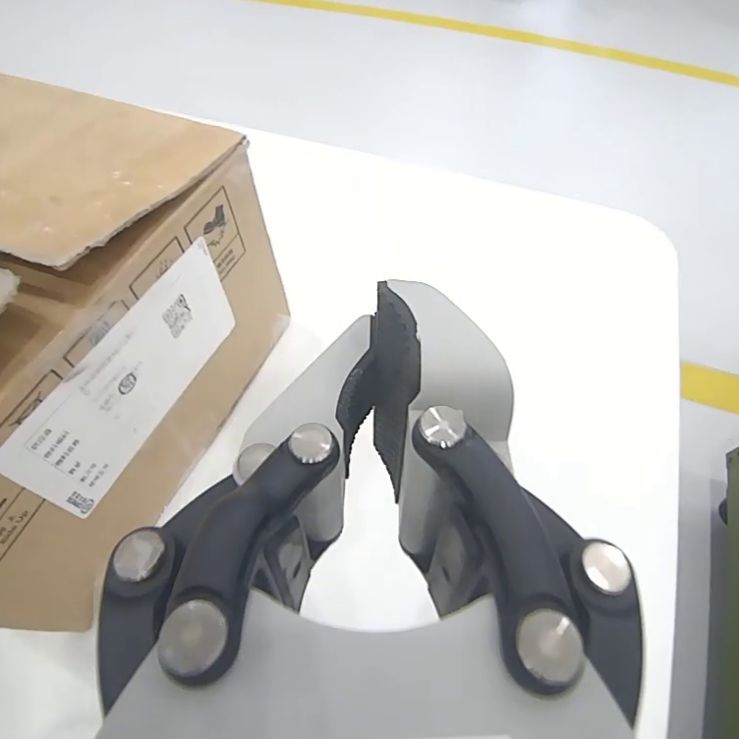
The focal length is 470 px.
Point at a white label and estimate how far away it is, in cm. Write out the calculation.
Position in the image: (111, 386)
Endpoints: (33, 492), (223, 289)
Size in pixels = sqrt((223 - 33)**2 + (492 - 289)**2) = 278 px
Real size ~ 12.7 cm
Depth = focal length * real size / size in pixels = 470 * 12.7 / 278 = 21.5 cm
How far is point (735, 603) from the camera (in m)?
0.665
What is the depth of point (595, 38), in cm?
187.4
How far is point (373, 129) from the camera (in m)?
1.530
